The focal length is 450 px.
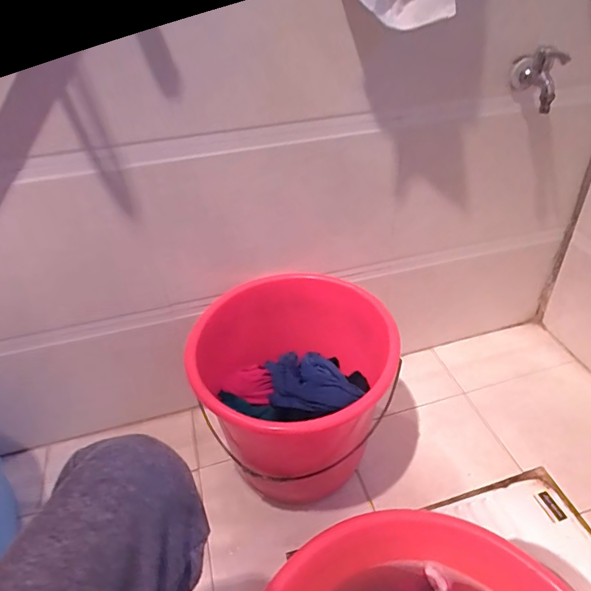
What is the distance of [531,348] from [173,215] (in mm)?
939

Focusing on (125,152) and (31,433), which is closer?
(125,152)

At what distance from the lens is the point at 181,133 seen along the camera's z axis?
726 millimetres

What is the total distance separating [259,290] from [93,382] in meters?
0.404

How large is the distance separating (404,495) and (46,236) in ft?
2.554

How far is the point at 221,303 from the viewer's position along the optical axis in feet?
2.769

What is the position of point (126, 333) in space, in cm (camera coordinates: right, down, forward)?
(-32.7, 7.4, 87.4)

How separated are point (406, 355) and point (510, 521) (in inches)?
16.91

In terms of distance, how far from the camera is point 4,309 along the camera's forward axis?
793mm

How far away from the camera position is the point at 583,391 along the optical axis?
1.034 metres

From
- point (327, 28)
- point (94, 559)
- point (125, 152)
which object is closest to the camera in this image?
point (94, 559)

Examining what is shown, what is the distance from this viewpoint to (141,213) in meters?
0.745

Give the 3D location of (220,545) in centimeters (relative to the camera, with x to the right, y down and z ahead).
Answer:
(-13.2, 44.4, 79.1)

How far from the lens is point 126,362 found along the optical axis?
3.033 feet

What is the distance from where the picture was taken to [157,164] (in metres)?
0.692

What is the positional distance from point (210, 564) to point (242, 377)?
0.322 metres

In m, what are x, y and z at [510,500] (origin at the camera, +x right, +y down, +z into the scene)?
(0.407, 0.390, 0.838)

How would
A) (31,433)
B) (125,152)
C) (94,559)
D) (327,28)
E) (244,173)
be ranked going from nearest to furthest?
(94,559)
(327,28)
(125,152)
(244,173)
(31,433)

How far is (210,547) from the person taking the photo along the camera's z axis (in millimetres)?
788

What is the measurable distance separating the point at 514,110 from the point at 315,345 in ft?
1.895

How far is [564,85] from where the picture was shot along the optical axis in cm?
81.6

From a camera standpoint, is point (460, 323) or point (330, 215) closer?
point (330, 215)

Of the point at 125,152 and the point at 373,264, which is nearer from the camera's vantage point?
the point at 125,152
